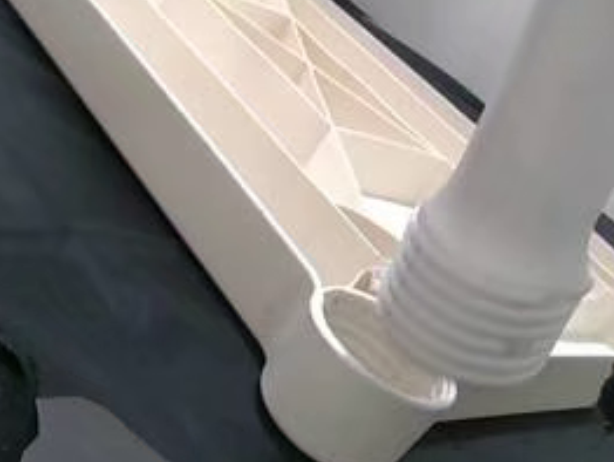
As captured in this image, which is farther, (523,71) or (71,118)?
(71,118)

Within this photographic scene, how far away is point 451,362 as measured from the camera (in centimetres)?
26.3

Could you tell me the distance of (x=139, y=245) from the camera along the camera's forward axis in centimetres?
34.7

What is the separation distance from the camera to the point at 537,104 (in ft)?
0.765

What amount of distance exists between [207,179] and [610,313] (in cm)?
27.1

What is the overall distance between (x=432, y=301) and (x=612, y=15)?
87 millimetres

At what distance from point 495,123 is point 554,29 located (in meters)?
0.029

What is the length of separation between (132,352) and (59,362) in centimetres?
2.8

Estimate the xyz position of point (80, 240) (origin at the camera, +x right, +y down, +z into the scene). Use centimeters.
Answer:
(-7.9, 0.3, 32.7)

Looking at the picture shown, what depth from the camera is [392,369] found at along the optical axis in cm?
29.3

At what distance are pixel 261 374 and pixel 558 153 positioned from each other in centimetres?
13.2

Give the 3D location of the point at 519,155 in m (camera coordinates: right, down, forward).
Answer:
(0.053, -0.019, 0.240)

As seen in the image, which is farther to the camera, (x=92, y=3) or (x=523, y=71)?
(x=92, y=3)

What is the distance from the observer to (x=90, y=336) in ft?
0.936

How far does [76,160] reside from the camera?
37.4cm

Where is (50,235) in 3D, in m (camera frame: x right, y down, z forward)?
(-0.087, 0.002, 0.318)

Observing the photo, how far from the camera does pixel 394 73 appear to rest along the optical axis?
720 mm

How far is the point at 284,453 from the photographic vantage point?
29.2 centimetres

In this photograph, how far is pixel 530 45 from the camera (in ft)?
0.767

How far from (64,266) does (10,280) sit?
25 millimetres
